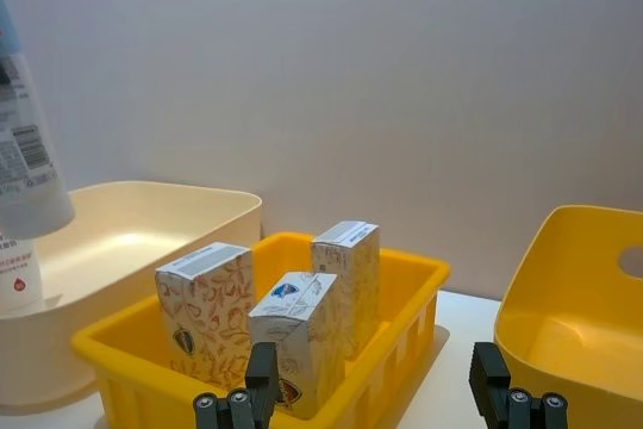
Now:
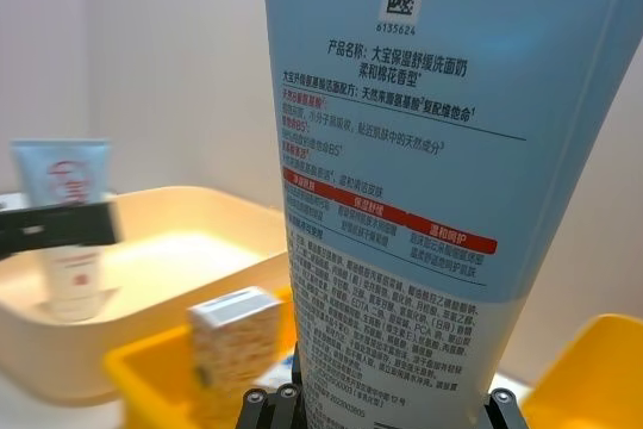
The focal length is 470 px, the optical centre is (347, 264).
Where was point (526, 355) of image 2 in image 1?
[494, 271]
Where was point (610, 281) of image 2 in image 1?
[558, 179]
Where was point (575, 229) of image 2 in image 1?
[517, 135]
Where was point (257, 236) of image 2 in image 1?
[201, 218]
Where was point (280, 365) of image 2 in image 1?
[269, 296]
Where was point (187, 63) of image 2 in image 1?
[86, 51]
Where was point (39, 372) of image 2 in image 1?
out of view
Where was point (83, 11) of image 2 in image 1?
out of view
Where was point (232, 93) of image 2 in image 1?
[143, 73]
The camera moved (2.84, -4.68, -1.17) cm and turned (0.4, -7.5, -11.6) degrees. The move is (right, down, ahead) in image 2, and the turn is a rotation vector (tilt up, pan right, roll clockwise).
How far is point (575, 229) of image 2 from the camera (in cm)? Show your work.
In image 1: (517, 135)
Lens distortion: small
With the camera's turn undone = (517, 135) rotated by (-0.4, 7.5, 11.6) degrees = (614, 176)
Parallax in y = 176 - 229 = -53 px
Pixels from centre = 176 - 264 = -88 px
Depth = (focal length · move down - pixels from centre · move ahead) / parallax = (470 · (-4.68) - (-88) · (-1.17)) / (-53) = (-2199.6 - 102.96) / (-53) = -2302.56 / (-53) = 43.4 cm
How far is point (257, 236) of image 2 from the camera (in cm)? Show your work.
In image 1: (201, 218)
Lens distortion: small
With the camera's turn undone = (201, 218) rotated by (-0.4, 7.5, 11.6) degrees = (277, 201)
Parallax in y = 201 - 236 = -35 px
Pixels from centre = 201 - 264 = -63 px
Depth = (focal length · move down - pixels from centre · move ahead) / parallax = (470 · (-4.68) - (-63) · (-1.17)) / (-35) = (-2199.6 - 73.71) / (-35) = -2273.31 / (-35) = 65.0 cm
